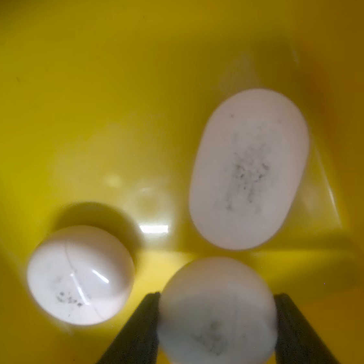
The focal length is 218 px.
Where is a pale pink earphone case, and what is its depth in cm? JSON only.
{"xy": [217, 324], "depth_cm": 8.2}
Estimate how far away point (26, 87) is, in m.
0.099
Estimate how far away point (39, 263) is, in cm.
10.0
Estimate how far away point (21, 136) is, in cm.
10.4
